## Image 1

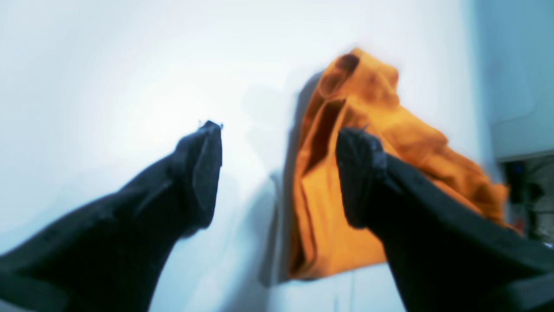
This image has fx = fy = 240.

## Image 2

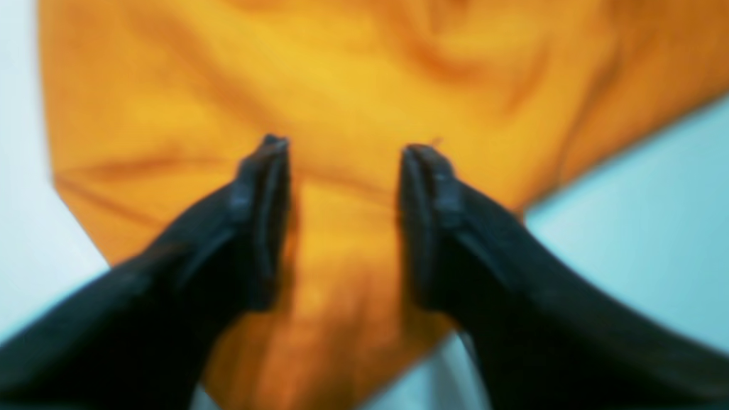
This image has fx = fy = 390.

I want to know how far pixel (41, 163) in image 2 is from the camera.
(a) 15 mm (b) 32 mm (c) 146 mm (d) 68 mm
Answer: c
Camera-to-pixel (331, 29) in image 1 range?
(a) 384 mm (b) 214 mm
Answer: b
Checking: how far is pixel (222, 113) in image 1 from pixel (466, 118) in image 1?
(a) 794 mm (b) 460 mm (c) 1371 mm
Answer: b
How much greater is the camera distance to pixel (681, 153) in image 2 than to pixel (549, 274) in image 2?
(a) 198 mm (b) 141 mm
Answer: b
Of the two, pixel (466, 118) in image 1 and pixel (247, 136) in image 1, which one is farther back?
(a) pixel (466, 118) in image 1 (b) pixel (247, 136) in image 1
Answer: a
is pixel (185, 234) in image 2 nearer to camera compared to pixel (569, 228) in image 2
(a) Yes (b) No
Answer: a
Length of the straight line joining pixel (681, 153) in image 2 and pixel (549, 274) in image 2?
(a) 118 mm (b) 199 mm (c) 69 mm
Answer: b
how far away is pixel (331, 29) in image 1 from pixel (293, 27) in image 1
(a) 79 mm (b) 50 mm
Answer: b
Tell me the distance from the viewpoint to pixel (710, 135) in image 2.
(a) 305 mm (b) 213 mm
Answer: b
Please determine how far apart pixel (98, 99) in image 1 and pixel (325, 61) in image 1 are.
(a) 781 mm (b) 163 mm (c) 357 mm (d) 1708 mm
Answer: b
